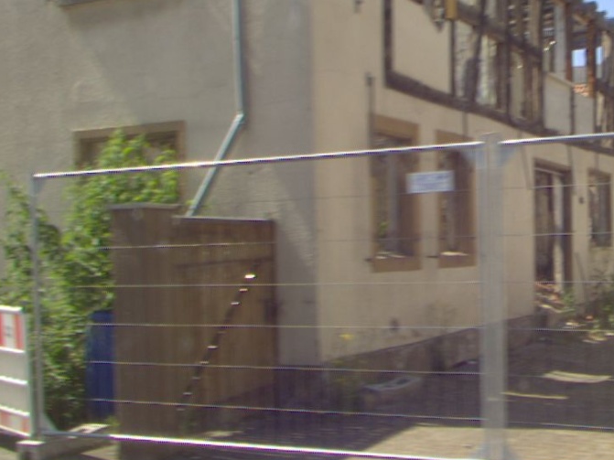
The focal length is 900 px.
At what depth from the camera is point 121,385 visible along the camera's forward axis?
644 cm

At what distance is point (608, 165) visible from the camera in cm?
1591

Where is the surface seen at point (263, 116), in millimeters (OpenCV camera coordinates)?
(-344, -945, 8067)

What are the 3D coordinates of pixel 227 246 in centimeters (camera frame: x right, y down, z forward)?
(-61, 13, 741)

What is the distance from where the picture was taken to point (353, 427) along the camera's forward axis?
7381 mm

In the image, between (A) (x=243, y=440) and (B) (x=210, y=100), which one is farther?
(B) (x=210, y=100)

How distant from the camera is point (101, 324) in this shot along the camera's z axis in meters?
7.89

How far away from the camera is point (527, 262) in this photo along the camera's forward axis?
12.2 m

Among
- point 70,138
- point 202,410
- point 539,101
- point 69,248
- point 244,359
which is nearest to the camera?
point 202,410

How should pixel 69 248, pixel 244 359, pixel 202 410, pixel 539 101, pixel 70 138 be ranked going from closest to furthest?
pixel 202 410
pixel 244 359
pixel 69 248
pixel 70 138
pixel 539 101

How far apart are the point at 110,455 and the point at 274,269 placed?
204cm

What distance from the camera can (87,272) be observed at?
26.0 feet

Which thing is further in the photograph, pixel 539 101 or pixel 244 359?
pixel 539 101

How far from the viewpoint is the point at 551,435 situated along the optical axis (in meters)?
6.53

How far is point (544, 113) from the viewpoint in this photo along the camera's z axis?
13050 mm

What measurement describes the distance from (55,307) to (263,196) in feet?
6.57

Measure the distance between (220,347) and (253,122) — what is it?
6.53 ft

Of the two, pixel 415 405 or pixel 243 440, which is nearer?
pixel 243 440

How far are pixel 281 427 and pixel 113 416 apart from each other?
139cm

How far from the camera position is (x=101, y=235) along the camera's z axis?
8.13 metres

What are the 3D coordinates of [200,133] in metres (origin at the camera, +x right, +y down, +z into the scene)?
(-0.92, -0.83, 8.46)

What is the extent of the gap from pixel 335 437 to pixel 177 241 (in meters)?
1.92

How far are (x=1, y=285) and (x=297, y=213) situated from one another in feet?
8.44
